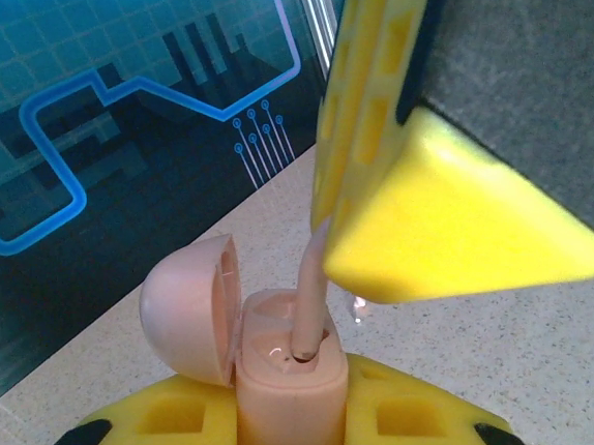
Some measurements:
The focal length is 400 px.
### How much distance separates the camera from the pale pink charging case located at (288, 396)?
2.4 inches

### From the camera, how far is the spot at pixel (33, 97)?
19.2 inches

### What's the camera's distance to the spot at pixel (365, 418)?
2.4 inches

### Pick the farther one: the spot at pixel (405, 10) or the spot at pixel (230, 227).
the spot at pixel (230, 227)

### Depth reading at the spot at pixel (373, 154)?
2.5 inches

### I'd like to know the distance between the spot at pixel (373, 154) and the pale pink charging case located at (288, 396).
1.6 inches

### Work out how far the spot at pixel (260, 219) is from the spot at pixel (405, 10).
23.9 inches

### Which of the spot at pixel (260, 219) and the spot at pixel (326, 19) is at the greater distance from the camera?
the spot at pixel (326, 19)

